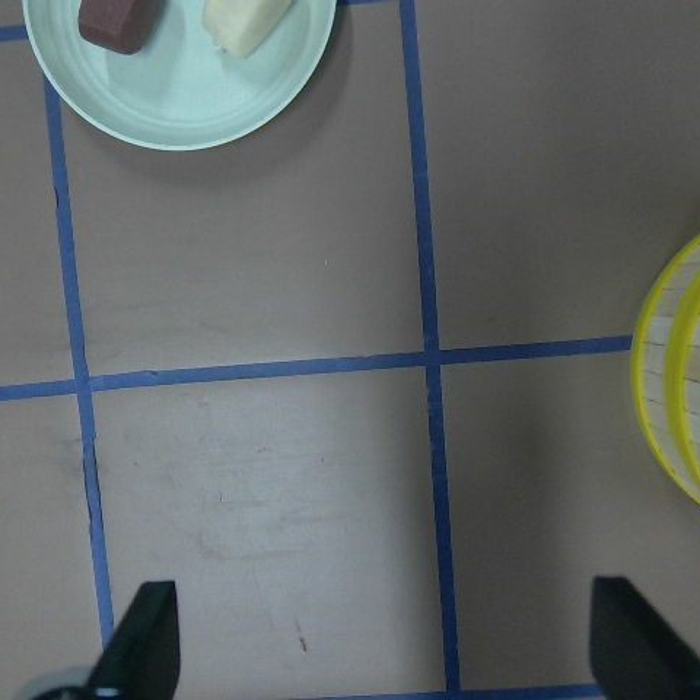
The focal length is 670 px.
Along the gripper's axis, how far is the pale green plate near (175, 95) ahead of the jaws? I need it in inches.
12.0 inches
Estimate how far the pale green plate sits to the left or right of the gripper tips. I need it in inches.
Left: 4.4 inches
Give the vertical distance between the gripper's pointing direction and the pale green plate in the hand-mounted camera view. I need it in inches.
Up: 7.7 inches
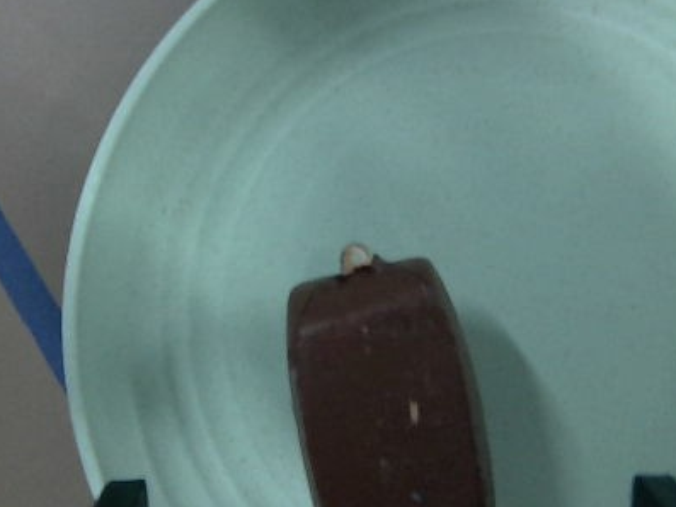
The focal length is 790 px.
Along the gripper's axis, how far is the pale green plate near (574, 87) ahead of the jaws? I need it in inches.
1.6 inches
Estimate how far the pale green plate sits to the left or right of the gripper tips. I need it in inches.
Right: 1.9 inches
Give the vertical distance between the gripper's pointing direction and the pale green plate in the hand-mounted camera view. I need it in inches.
Up: 3.3 inches
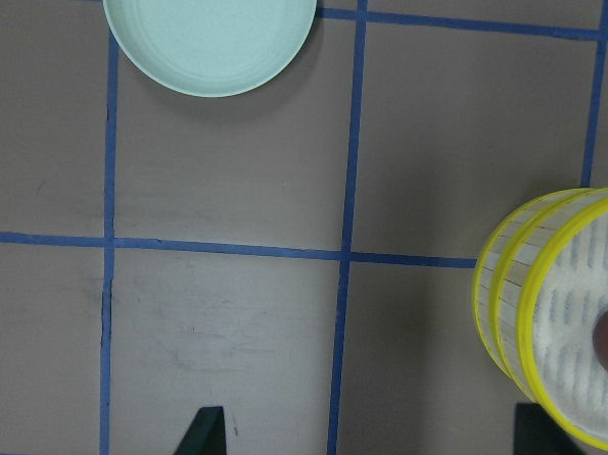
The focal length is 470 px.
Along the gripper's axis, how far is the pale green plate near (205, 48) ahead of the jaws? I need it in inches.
12.8 inches
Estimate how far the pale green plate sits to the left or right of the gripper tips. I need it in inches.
Left: 5.3 inches
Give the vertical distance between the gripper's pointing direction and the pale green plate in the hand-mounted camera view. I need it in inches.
Up: 8.6 inches
